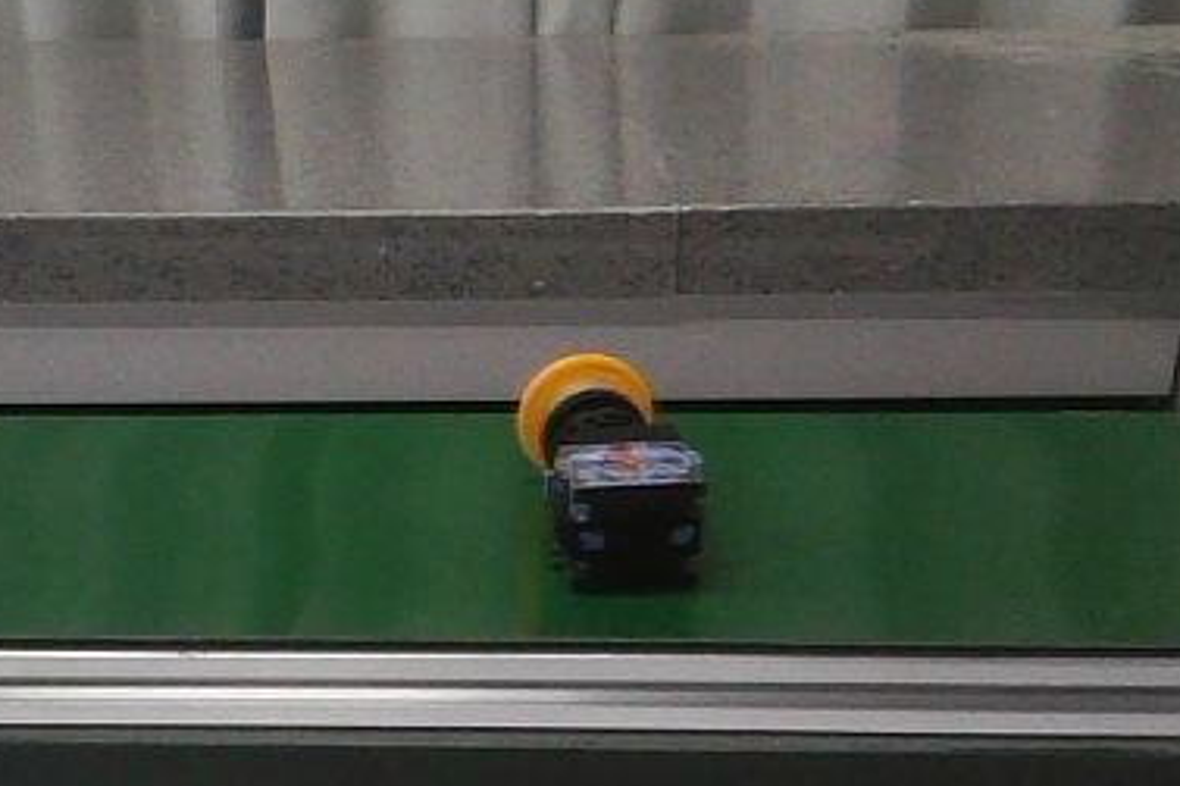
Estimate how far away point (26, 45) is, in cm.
126.3
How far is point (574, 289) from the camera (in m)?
0.669
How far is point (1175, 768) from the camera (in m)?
0.422
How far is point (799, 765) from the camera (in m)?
0.428
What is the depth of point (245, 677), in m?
0.367
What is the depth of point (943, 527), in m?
0.406
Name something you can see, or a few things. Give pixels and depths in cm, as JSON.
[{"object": "grey cabinet front panel", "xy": [815, 361], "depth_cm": 68.0}]
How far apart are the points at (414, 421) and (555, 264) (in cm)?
19.4
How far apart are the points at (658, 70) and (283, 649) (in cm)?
99.0
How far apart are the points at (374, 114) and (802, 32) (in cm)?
35.5
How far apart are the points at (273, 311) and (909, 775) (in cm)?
37.0
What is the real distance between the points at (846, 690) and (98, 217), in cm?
41.5
